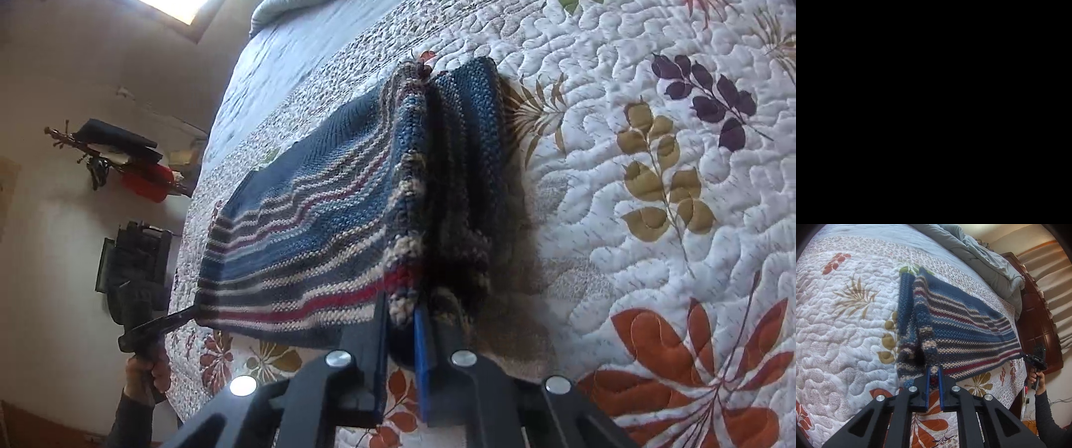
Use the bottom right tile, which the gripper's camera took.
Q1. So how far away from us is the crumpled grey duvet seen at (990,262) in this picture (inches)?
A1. 22.3in

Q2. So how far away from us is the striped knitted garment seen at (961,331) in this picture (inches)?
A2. 8.7in

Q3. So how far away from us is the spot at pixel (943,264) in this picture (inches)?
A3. 15.4in

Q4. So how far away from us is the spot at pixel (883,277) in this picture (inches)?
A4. 7.4in

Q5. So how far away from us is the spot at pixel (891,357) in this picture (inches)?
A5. 6.0in

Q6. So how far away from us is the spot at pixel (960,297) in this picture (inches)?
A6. 11.3in

